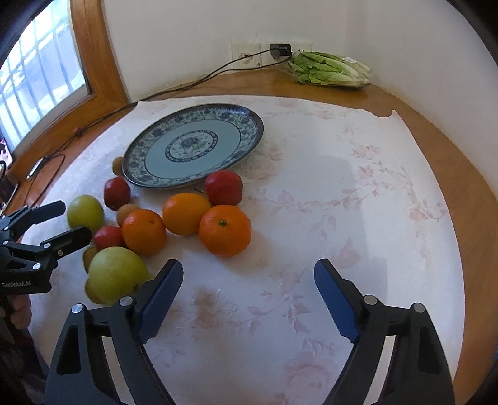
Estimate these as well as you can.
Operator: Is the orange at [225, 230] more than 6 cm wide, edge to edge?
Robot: no
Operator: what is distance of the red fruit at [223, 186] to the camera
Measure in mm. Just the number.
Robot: 139
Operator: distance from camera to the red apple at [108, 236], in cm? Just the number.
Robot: 12.3
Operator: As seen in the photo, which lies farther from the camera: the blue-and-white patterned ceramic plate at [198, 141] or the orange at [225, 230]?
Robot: blue-and-white patterned ceramic plate
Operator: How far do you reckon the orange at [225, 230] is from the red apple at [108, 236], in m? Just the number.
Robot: 0.096
